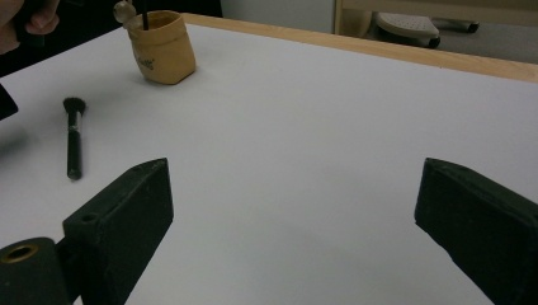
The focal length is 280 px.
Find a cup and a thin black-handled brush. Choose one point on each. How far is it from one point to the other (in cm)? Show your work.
Cup: at (163, 52), depth ≈ 35.6 cm
Thin black-handled brush: at (74, 104), depth ≈ 35.1 cm
Difference across the image ≈ 13.1 cm
Depth difference = 35.6 - 35.1 = 0.5 cm
Distance = √(difference across the image² + depth difference²) = √(13.1² + 0.5²) = 13.1 cm
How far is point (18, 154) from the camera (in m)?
0.308
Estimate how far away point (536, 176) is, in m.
0.224
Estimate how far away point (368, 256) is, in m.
0.190
